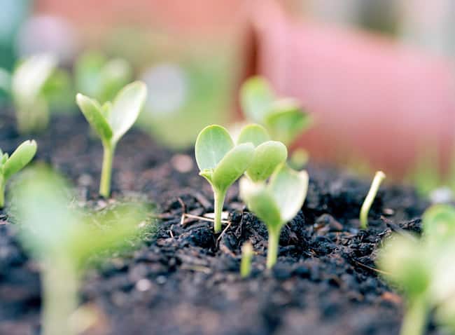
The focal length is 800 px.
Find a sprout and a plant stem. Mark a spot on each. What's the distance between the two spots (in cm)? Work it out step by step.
Sprout: pixel (113, 122), depth ~ 36.5 cm
Plant stem: pixel (106, 169), depth ~ 37.0 cm
Difference across the image ~ 2.2 cm
Depth difference = 37.0 - 36.5 = 0.5 cm
Total distance = sqrt(difference across the image**2 + depth difference**2) = sqrt(2.2**2 + 0.5**2) = 2.3 cm
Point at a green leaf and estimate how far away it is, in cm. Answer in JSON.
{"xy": [127, 108], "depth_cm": 36.1}
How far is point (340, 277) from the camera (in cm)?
30.0
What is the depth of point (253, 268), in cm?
29.5
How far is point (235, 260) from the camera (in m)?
0.30
